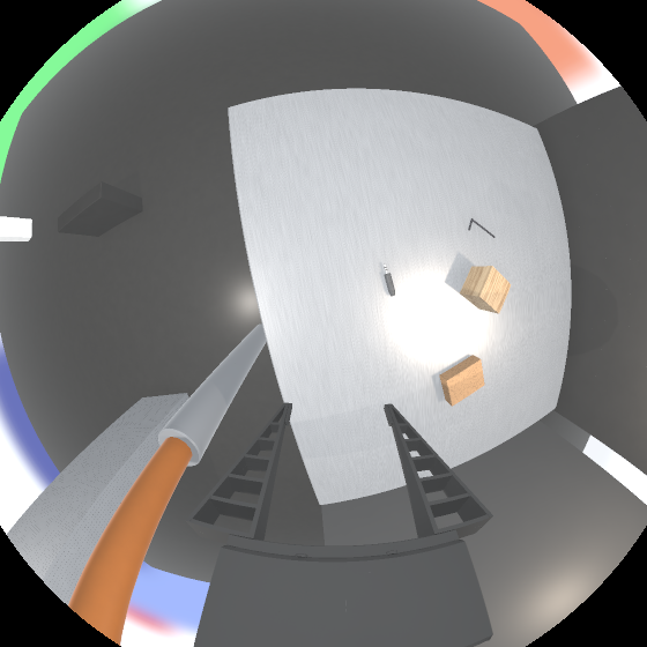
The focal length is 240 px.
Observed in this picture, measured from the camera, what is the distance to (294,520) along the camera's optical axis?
61.57 inches

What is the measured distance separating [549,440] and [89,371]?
102.67 inches

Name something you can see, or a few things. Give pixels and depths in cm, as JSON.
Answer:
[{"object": "hex key", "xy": [480, 227], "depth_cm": 30.5}, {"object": "plug", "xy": [389, 281], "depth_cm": 30.6}, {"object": "box", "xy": [462, 379], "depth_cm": 32.9}, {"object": "cube", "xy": [485, 288], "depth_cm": 27.5}]

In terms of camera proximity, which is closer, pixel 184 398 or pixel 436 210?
pixel 436 210

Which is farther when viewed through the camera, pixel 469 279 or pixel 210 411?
pixel 210 411

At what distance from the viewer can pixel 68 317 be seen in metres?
1.087

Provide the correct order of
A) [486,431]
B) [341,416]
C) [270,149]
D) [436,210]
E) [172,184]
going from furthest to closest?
[172,184] → [486,431] → [341,416] → [436,210] → [270,149]

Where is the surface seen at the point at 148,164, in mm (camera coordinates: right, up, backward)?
(-1099, 997, -961)

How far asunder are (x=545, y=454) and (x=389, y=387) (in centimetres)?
56.6

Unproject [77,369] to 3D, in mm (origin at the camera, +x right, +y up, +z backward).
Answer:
(-2018, -375, -1171)

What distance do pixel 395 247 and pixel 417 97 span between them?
0.298m

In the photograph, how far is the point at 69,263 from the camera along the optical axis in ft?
3.321

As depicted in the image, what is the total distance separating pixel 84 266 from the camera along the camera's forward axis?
1.037m

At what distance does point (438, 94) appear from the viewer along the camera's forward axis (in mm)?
970

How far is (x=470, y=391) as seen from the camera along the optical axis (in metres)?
0.335

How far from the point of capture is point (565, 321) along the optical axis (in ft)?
1.184

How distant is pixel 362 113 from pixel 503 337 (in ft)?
1.477

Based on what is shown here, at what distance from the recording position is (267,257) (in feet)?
0.977
